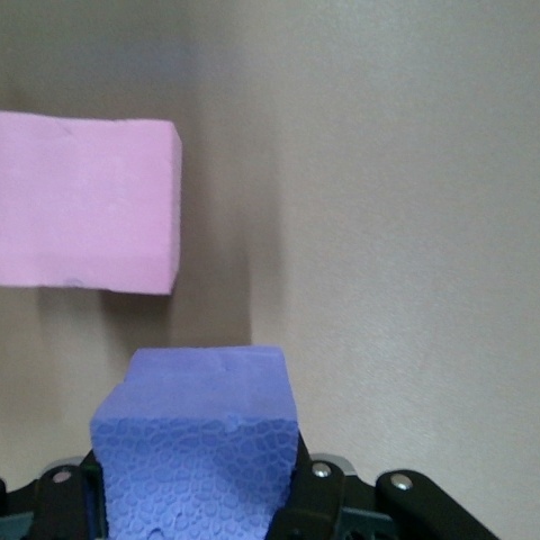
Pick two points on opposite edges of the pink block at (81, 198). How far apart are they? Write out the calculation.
Physical size ≈ 5.6 cm
Endpoints: (77, 286), (86, 120)
Apparent size = sqrt((86 - 77)^2 + (286 - 120)^2) = 166 px
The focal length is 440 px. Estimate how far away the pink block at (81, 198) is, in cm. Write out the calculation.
Depth = focal length * physical size / apparent size = 440 * 5.6 / 166 = 14.8 cm
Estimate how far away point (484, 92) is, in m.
0.190
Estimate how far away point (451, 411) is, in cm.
21.6
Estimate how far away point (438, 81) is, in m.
0.190
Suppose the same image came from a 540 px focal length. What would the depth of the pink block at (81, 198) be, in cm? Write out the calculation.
Depth = focal length * physical size / apparent size = 540 * 5.6 / 166 = 18.2 cm
